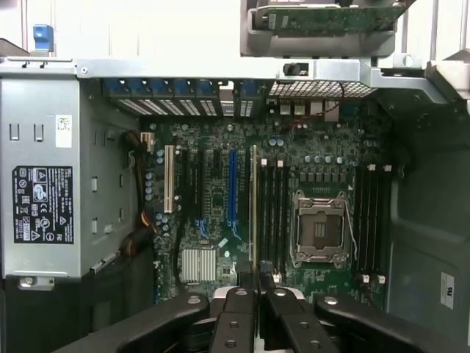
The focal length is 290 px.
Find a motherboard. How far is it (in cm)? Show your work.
Location: (277, 187)
Endpoints: (146, 200), (382, 203)
Apparent size = sqrt((382 - 146)^2 + (203 - 200)^2) = 236 px
Real size ≈ 30.8 cm
Distance from the camera = focal length * real size / apparent size = 290 * 30.8 / 236 = 37.8 cm
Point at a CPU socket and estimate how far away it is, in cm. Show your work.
Location: (319, 223)
Endpoints: (319, 261), (320, 198)
Apparent size = sqrt((320 - 319)^2 + (261 - 198)^2) = 63 px
Real size ≈ 8.3 cm
Distance from the camera = focal length * real size / apparent size = 290 * 8.3 / 63 = 38.2 cm
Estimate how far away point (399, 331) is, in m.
0.08
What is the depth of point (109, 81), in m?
0.25
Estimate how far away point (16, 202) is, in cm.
23.6
